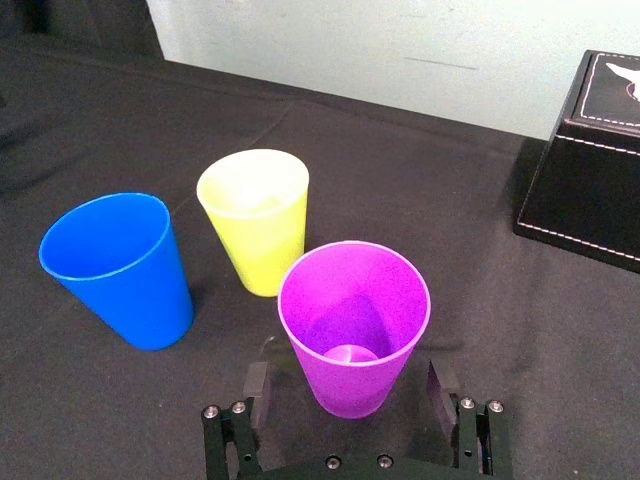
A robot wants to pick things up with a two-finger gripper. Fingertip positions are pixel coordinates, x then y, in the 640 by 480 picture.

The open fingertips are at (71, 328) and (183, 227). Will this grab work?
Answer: Yes

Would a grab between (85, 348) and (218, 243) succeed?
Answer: No

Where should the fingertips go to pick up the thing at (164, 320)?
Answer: [[53, 319], [182, 223]]

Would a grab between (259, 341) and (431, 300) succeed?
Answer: Yes

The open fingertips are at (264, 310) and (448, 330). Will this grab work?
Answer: Yes

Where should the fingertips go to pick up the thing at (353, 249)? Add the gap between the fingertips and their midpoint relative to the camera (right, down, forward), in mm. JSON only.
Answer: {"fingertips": [[262, 329], [444, 338]], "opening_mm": 85, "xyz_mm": [13, 41, 185]}

